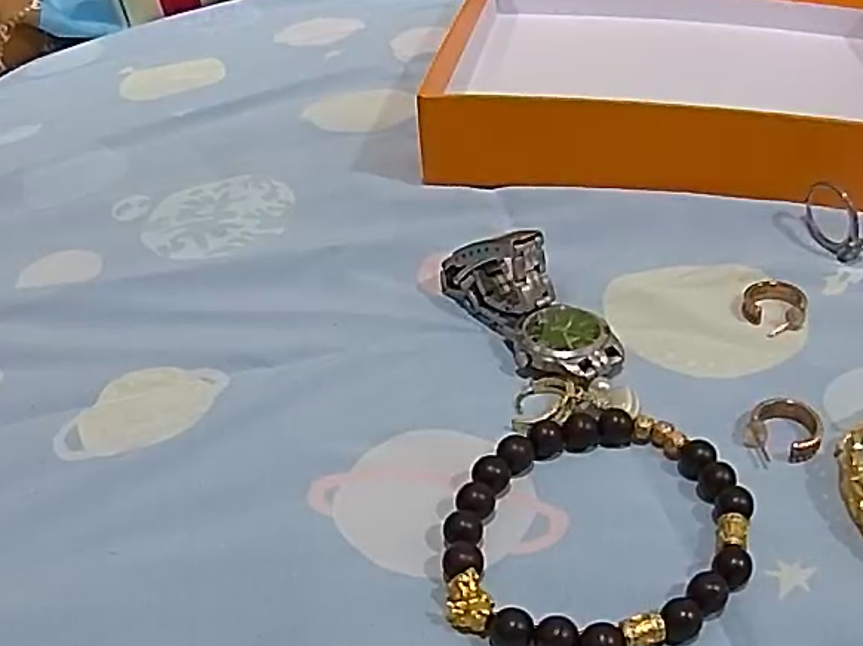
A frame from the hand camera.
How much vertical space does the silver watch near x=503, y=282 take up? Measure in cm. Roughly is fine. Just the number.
2
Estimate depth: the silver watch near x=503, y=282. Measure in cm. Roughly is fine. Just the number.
23
